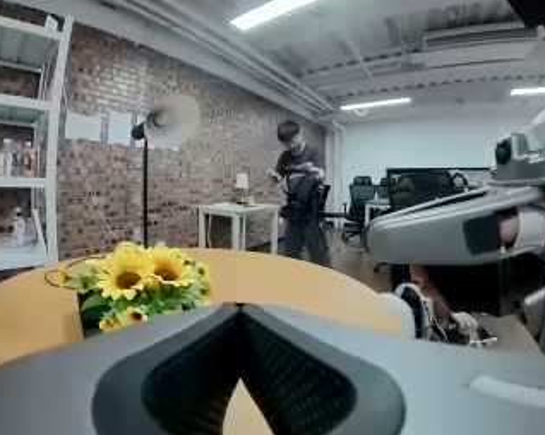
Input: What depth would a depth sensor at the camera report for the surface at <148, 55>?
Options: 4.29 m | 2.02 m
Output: 2.02 m
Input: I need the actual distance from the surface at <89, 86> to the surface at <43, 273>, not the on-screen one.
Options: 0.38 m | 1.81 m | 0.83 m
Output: 1.81 m
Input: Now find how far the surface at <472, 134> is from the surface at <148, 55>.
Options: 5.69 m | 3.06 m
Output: 5.69 m
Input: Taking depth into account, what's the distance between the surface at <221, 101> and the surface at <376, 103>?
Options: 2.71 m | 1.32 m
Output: 2.71 m
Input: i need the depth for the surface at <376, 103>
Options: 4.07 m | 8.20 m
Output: 4.07 m
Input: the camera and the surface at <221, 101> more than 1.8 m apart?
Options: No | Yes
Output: Yes
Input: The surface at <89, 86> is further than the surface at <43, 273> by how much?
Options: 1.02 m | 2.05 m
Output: 1.02 m
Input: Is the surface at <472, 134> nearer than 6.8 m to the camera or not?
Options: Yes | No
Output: Yes
